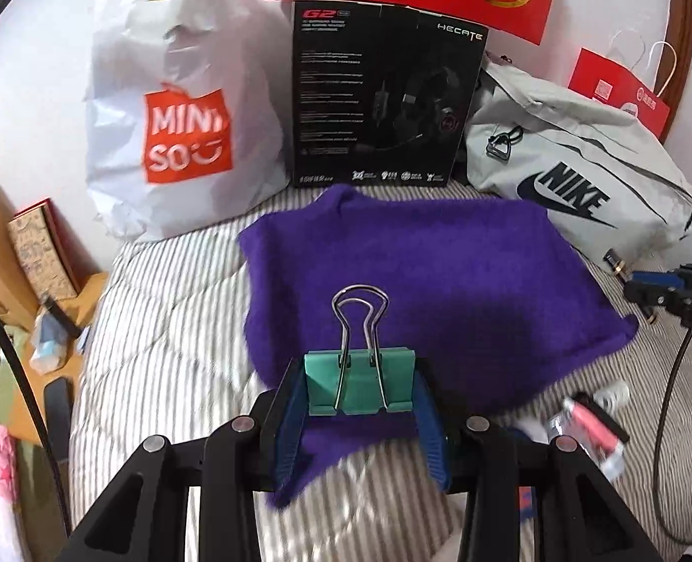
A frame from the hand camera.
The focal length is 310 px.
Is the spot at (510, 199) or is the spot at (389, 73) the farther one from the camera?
Of the two, the spot at (510, 199) and the spot at (389, 73), the farther is the spot at (510, 199).

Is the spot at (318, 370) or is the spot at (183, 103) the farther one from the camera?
Of the two, the spot at (318, 370) and the spot at (183, 103), the farther is the spot at (183, 103).

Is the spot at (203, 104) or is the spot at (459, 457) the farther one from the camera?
Of the two, the spot at (203, 104) and the spot at (459, 457), the farther is the spot at (203, 104).

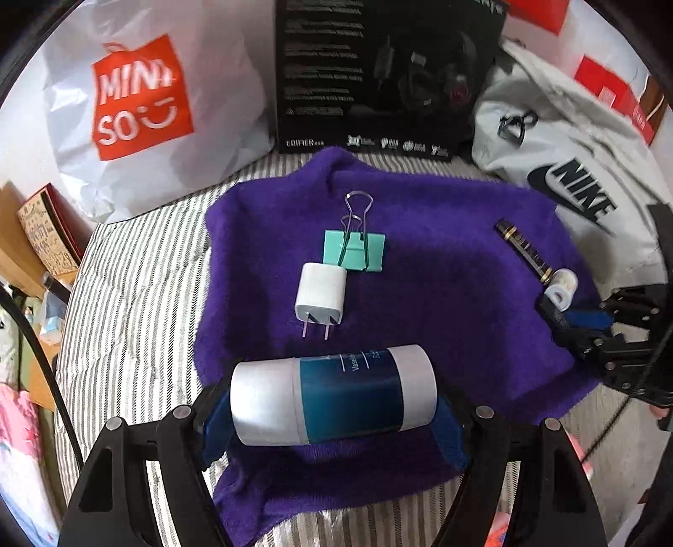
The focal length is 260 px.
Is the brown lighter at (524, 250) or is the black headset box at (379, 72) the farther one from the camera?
Of the two, the brown lighter at (524, 250) and the black headset box at (379, 72), the farther is the brown lighter.

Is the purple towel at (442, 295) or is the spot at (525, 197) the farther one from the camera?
Of the two, the purple towel at (442, 295) and the spot at (525, 197), the farther is the spot at (525, 197).

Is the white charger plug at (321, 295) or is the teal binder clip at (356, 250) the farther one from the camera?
Of the two, the white charger plug at (321, 295) and the teal binder clip at (356, 250), the farther is the teal binder clip.

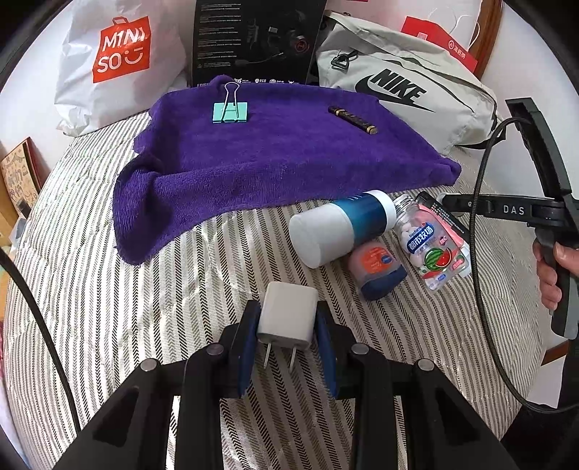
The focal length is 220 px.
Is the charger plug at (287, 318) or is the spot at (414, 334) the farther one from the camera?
Of the two, the charger plug at (287, 318) and the spot at (414, 334), the farther is the spot at (414, 334).

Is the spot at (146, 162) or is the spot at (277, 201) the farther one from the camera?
Of the two, the spot at (146, 162) and the spot at (277, 201), the farther is the spot at (277, 201).

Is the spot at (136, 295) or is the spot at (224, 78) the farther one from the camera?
Of the two, the spot at (136, 295) and the spot at (224, 78), the farther is the spot at (224, 78).

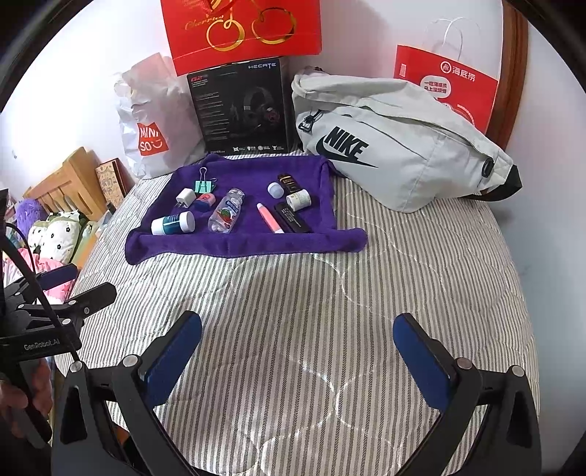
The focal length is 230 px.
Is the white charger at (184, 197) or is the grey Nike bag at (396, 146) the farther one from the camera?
Of the two, the white charger at (184, 197) and the grey Nike bag at (396, 146), the farther is the white charger.

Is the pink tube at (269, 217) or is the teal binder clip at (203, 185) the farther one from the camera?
Of the two, the pink tube at (269, 217) and the teal binder clip at (203, 185), the farther is the teal binder clip.

